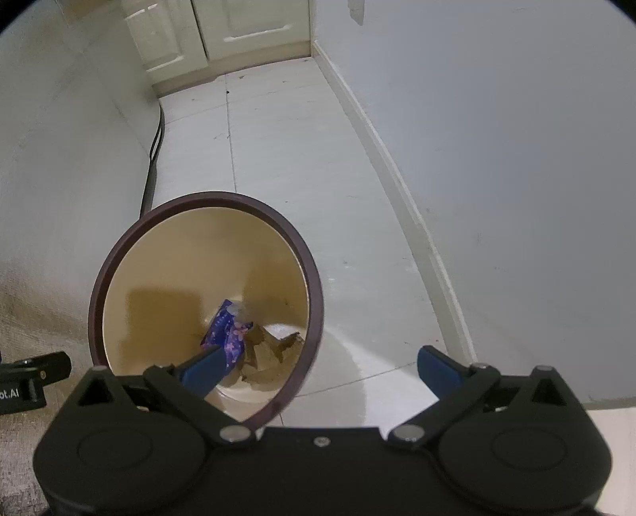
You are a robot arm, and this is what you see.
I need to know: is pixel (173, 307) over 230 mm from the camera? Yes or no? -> yes
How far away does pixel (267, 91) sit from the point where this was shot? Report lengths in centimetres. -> Roughly 74.5 cm.
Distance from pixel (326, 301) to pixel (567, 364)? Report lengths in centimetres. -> Roughly 39.2 cm.
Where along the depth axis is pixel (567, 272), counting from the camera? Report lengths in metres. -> Roughly 0.210 m from the viewpoint.
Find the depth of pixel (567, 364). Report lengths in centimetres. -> Close to 22.0 cm.
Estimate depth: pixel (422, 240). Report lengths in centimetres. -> Pixel (422, 240) sits about 50.6 cm away.
